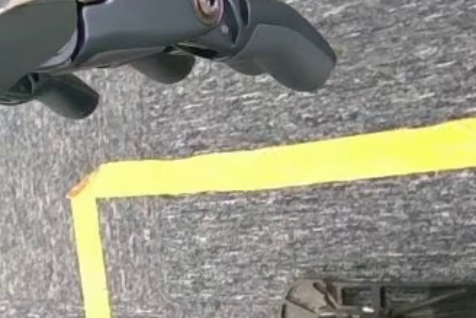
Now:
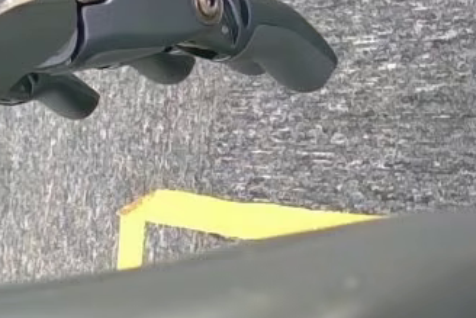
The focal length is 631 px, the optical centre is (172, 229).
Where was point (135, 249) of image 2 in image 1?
[91, 227]
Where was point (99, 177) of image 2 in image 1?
[42, 166]
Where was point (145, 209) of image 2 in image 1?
[94, 186]
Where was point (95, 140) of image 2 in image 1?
[31, 130]
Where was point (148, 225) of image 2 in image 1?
[99, 201]
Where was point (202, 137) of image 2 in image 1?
[134, 104]
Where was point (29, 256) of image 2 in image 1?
out of view
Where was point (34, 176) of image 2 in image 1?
out of view
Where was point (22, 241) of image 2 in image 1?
out of view
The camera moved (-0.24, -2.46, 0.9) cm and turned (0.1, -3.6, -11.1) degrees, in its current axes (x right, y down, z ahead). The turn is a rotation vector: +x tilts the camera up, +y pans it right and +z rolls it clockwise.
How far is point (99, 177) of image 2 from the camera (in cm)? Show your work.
Same point in image 1: (42, 166)
Lens distortion: small
Corrected for the turn = (42, 166) rotated by (-0.1, 3.6, 11.1) degrees = (97, 148)
Shift in y = 148 - 177 = -29 px
Pixels from centre = 148 - 229 = -81 px
Depth = (focal length * move down - pixels from centre * move ahead) / shift = (631 * (-2.46) - (-81) * 0.9) / (-29) = (-1552.26 - (-72.9)) / (-29) = -1479.36 / (-29) = 51.0 cm
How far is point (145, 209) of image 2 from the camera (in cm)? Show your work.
Same point in image 1: (94, 186)
Lens distortion: small
Corrected for the turn = (94, 186) rotated by (-0.1, 3.6, 11.1) degrees = (143, 177)
Shift in y = 177 - 209 = -32 px
Pixels from centre = 177 - 229 = -52 px
Depth = (focal length * move down - pixels from centre * move ahead) / shift = (631 * (-2.46) - (-52) * 0.9) / (-32) = (-1552.26 - (-46.8)) / (-32) = -1505.46 / (-32) = 47.0 cm
